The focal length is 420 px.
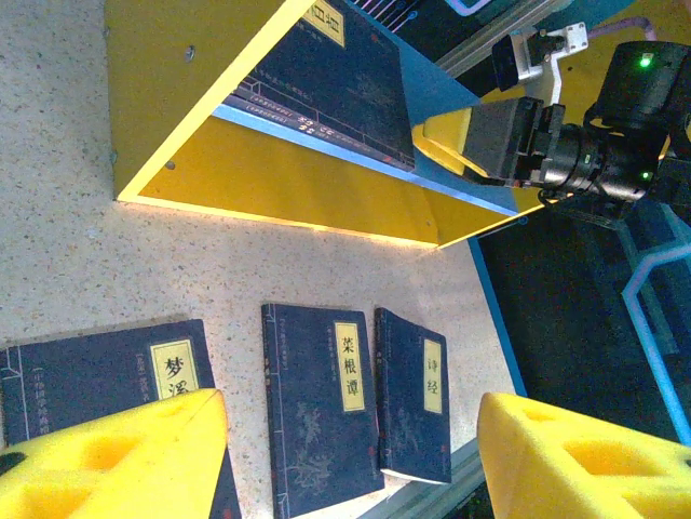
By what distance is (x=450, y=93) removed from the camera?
56.3 centimetres

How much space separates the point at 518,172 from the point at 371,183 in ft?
0.944

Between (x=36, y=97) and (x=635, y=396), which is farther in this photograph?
(x=635, y=396)

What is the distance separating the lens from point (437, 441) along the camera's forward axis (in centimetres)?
50.7

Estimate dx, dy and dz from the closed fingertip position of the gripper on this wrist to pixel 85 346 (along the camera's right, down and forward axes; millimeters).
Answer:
(-176, 25, 187)

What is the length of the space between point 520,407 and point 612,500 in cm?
2.6

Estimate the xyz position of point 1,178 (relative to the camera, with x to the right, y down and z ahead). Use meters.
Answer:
(-0.236, -0.055, 0.285)

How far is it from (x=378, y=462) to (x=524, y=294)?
50.0cm

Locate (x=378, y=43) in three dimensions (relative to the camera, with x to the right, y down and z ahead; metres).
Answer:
(0.029, -0.188, 0.366)

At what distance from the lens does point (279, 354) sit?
0.392 meters

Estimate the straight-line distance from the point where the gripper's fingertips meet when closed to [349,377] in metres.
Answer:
0.361

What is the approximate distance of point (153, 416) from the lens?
0.076 m

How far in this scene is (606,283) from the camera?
0.707 meters

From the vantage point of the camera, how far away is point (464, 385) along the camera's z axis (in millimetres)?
624

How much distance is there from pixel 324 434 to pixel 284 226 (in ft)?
0.713

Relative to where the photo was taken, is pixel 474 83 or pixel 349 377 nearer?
pixel 349 377

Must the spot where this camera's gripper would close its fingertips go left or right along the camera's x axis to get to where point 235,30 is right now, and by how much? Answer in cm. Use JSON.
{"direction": "left", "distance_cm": 6.0}

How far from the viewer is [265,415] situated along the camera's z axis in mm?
370

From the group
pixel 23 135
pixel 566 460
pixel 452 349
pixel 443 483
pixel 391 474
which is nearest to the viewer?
pixel 566 460

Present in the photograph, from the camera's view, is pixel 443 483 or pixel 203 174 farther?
pixel 443 483

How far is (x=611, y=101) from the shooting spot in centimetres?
34.4

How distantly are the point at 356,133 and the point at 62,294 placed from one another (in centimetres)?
24.0

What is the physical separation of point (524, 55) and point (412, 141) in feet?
0.365

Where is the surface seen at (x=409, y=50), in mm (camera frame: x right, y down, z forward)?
(78, -252, 505)

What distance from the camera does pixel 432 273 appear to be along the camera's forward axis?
66.2cm

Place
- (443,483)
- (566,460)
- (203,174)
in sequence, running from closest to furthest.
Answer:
(566,460) < (203,174) < (443,483)

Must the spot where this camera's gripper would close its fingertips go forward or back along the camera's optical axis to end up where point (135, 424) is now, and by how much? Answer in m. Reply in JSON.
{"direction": "back", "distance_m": 0.021}
